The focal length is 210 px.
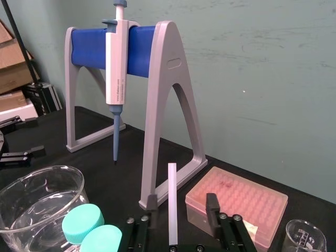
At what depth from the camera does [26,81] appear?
1560 mm

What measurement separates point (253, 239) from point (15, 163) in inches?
13.86

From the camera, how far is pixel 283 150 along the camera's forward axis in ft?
2.048

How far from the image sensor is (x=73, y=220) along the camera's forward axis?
0.183m

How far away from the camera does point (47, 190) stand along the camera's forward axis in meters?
0.268

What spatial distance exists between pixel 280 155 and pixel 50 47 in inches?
58.18

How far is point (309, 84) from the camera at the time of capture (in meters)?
0.510

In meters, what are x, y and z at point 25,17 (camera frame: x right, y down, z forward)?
(-1.002, -0.772, 1.416)

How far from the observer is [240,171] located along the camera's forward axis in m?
0.403

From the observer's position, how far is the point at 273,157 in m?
0.655

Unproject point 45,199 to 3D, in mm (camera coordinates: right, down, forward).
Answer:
(-162, 91, 266)

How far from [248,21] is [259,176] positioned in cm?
40.5

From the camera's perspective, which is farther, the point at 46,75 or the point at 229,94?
the point at 46,75

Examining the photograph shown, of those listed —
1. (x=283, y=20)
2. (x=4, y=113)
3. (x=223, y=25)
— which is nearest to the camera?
(x=283, y=20)

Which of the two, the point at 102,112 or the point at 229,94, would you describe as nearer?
the point at 229,94

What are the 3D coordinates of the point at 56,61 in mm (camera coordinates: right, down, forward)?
(-769, -462, 1387)

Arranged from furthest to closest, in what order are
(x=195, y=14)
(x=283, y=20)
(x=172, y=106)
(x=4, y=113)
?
1. (x=4, y=113)
2. (x=172, y=106)
3. (x=195, y=14)
4. (x=283, y=20)

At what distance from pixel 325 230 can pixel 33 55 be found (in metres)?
1.975

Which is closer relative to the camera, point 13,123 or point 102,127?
point 13,123

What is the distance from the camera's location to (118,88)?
313 mm

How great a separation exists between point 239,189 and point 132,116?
2.676ft

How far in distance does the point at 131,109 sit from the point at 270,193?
0.824 m

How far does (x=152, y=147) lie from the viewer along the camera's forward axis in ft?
0.977
